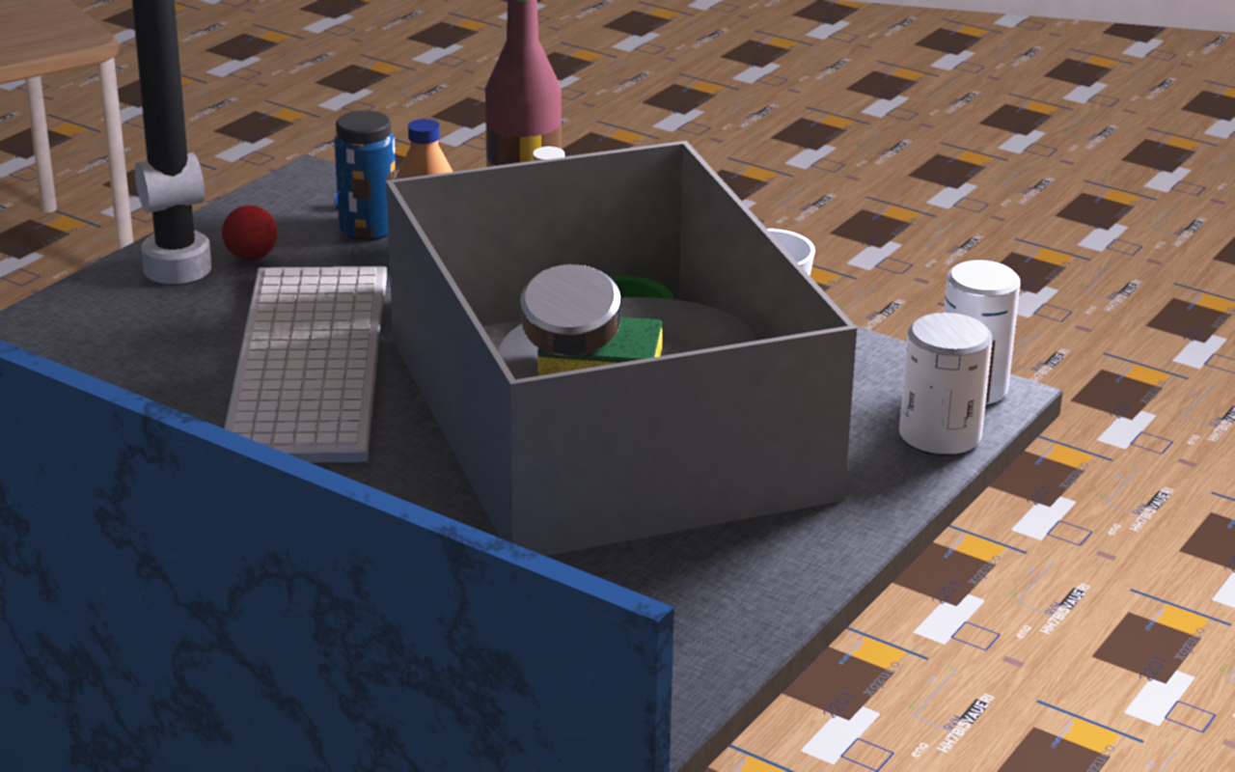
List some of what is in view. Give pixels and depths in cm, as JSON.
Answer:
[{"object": "keyboard", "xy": [310, 362], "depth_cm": 214.8}]

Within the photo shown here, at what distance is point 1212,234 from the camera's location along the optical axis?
4249 mm

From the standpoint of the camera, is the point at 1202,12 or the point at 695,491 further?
the point at 1202,12

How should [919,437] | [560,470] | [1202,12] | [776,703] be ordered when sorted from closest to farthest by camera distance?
[560,470] < [919,437] < [776,703] < [1202,12]

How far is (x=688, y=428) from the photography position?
189.0cm

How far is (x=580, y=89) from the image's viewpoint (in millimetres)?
4814

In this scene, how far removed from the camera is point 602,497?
1894mm

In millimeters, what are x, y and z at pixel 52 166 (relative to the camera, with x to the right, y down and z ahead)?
(-1098, -427, 4449)

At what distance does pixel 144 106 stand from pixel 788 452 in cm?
75.2

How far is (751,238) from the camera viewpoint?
6.836 ft

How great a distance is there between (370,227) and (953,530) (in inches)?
51.07

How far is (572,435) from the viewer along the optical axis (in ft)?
6.08

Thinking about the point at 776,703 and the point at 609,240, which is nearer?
the point at 609,240

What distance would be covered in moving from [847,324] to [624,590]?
42.0 centimetres

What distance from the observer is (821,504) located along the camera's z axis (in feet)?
6.48

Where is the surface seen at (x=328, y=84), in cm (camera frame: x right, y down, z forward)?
(-60.9, -63.5, 482.1)

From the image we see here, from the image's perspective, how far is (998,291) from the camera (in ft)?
6.77

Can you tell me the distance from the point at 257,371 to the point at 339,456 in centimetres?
16.2
